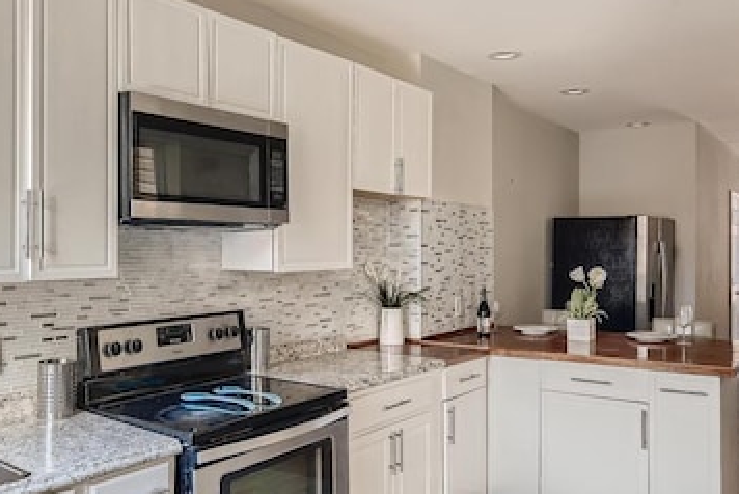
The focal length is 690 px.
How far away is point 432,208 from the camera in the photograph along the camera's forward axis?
3.98 metres

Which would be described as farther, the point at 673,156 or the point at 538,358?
the point at 673,156

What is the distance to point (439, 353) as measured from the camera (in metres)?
3.49

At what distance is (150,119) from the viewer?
85.0 inches

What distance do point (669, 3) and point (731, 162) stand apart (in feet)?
16.8

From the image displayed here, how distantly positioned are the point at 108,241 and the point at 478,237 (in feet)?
9.30

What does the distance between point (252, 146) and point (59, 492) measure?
134 centimetres

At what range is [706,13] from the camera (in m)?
3.13

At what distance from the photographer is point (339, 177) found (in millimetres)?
3023

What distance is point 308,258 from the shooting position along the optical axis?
2.86 m

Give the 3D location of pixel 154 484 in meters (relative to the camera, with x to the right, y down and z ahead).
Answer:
(-0.58, 0.64, 1.86)

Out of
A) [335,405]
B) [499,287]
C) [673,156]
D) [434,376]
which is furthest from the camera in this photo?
[673,156]

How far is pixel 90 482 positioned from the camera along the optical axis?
170cm

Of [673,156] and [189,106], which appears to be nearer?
[189,106]

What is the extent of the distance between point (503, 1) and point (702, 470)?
224 cm

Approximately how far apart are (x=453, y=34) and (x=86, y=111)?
201cm

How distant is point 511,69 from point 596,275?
1287 millimetres

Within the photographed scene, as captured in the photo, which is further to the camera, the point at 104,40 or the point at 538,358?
the point at 538,358

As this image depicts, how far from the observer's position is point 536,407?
3.58 metres

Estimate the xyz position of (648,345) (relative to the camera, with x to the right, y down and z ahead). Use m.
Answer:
(1.43, 0.51, 3.67)

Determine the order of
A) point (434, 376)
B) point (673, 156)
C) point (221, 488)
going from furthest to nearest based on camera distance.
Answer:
point (673, 156)
point (434, 376)
point (221, 488)

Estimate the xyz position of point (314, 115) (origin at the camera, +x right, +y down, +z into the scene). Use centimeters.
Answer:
(-23, -55, 289)

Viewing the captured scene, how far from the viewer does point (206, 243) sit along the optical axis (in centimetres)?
277
